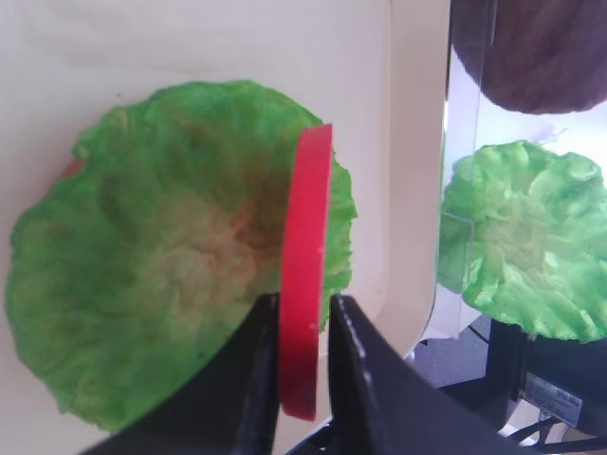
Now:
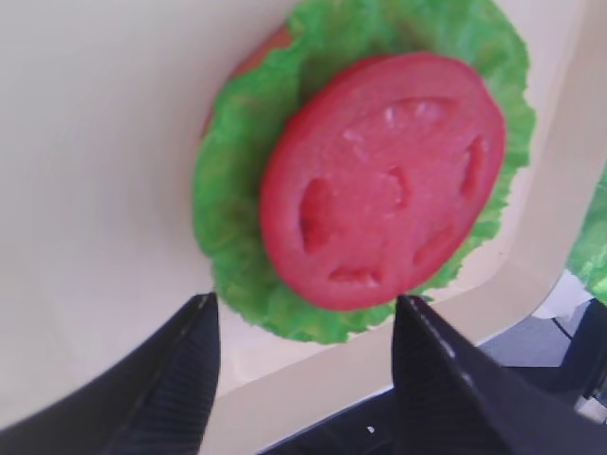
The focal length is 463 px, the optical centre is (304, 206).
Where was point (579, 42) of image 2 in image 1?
[392, 99]
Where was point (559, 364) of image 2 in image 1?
[484, 374]
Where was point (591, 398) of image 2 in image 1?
[520, 400]
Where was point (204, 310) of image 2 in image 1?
on the gripper
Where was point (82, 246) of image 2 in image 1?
out of view
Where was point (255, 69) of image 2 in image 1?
[49, 198]
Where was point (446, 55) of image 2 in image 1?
[246, 145]
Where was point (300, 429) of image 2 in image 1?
out of view
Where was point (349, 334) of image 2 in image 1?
hidden
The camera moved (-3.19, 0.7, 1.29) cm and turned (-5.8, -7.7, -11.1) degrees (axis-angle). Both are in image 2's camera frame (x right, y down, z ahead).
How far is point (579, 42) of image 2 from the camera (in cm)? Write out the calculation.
Same point in image 1: (392, 99)
Lens distortion: small
With the camera's turn undone = (392, 99) rotated by (5.8, 7.7, 11.1) degrees = (487, 70)
Shift in x = 487 - 579 = -92 px
Pixels from centre = 487 - 304 = 183 px
Depth = (focal length * move right - pixels from centre * move ahead) / shift = (463 * (-3.19) - 183 * 1.29) / (-92) = (-1476.97 - 236.07) / (-92) = -1713.04 / (-92) = 18.6 cm
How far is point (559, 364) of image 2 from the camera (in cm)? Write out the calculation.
Same point in image 1: (484, 374)
Lens distortion: small
With the camera's turn undone = (484, 374) rotated by (5.8, 7.7, 11.1) degrees = (519, 369)
Shift in x = 519 - 559 = -40 px
Pixels from centre = 519 - 304 = 215 px
Depth = (focal length * move right - pixels from centre * move ahead) / shift = (463 * (-3.19) - 215 * 1.29) / (-40) = (-1476.97 - 277.35) / (-40) = -1754.32 / (-40) = 43.9 cm
